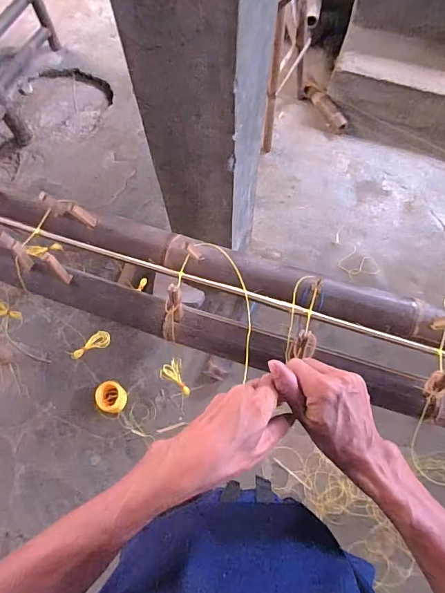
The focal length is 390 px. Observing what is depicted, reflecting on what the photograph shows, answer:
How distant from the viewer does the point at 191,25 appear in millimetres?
598

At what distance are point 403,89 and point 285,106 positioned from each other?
0.522 metres

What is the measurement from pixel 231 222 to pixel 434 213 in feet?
3.501

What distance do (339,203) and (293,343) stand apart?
1.256 metres

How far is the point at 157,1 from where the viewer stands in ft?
1.903

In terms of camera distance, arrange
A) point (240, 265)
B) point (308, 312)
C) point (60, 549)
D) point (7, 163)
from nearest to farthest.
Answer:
point (60, 549) → point (308, 312) → point (240, 265) → point (7, 163)

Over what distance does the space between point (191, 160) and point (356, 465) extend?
705 millimetres

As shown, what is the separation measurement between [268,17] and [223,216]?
1.486 feet

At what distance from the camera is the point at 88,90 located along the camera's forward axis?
76.24 inches

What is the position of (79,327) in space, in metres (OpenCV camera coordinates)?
(-0.555, 0.122, 1.500)

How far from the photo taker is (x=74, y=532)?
0.321 m

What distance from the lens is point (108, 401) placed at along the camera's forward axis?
1.334 metres

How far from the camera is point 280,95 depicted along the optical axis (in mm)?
1841

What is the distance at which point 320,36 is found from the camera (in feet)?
6.481

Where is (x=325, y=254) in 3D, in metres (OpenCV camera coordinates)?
(0.419, -0.171, 1.581)

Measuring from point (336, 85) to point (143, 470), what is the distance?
1.927m

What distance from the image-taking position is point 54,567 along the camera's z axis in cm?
30.8

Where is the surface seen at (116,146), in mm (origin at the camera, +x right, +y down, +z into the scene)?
(-499, -707, 1821)

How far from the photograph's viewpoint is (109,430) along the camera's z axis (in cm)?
138.2

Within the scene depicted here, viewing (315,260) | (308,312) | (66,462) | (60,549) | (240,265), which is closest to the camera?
(60,549)

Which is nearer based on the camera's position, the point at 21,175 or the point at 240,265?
the point at 240,265

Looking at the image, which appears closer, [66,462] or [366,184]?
[66,462]
